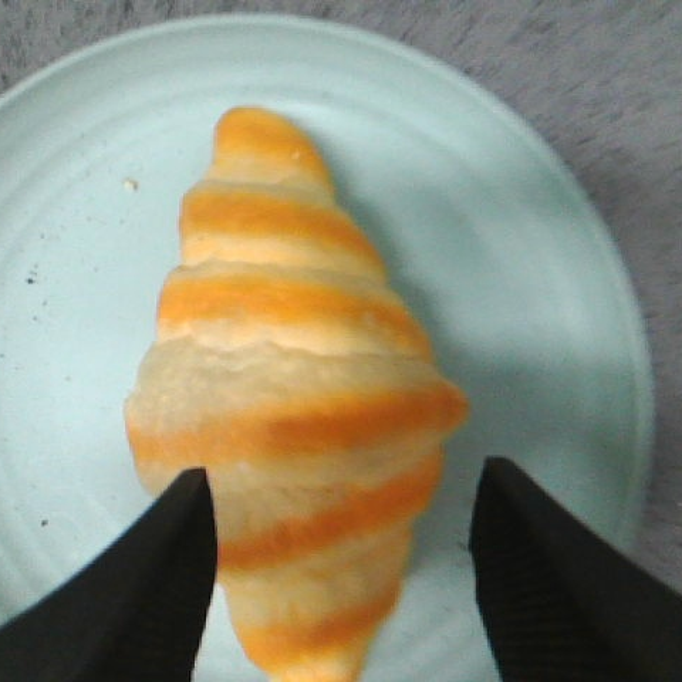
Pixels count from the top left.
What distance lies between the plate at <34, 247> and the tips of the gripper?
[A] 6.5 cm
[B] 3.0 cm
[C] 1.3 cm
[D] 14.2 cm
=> D
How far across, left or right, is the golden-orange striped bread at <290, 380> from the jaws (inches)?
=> 0.5 in left
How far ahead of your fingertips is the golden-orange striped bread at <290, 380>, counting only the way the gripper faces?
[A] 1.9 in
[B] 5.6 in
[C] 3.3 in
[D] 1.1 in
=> A
